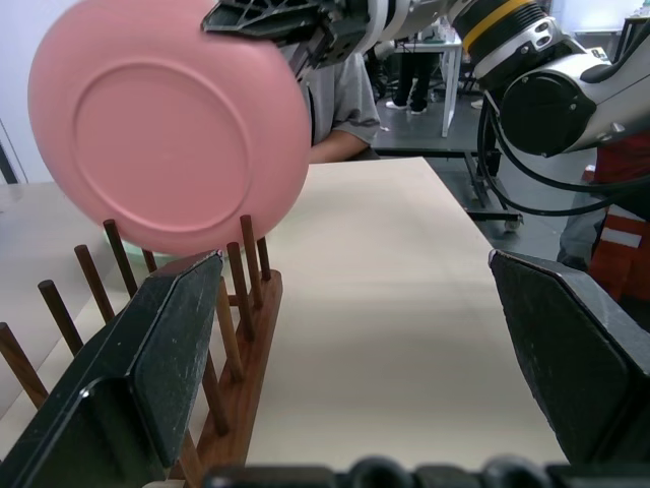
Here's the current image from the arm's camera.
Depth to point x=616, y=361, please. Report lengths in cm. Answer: approximately 6.2 cm
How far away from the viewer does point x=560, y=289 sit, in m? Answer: approximately 0.074 m
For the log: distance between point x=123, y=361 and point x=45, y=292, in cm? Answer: approximately 21.1 cm
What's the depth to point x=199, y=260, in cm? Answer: approximately 8.9 cm
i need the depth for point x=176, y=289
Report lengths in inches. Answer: approximately 3.0 in
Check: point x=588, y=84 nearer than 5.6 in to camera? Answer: no
